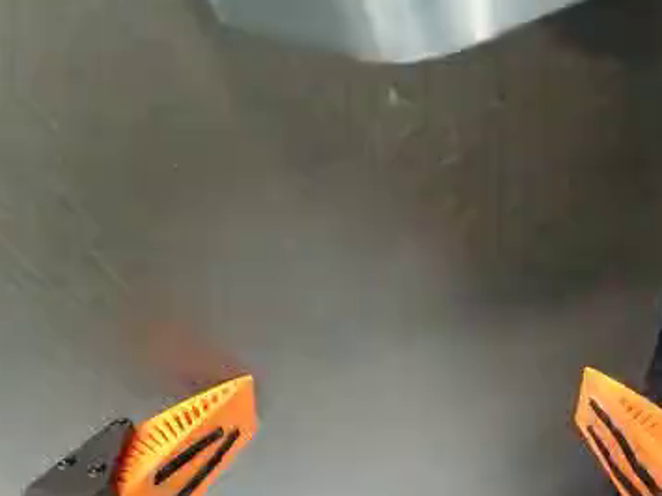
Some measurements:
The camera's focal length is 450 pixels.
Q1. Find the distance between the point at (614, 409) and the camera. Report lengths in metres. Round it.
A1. About 0.14 m.

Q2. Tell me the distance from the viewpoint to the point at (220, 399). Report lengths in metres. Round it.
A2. About 0.17 m.

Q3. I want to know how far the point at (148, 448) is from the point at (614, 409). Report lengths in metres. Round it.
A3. About 0.15 m.

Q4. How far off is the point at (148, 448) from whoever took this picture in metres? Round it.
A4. About 0.14 m.

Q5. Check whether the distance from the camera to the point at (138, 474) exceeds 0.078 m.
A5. Yep.

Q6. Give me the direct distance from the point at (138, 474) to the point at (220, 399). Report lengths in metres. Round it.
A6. About 0.04 m.

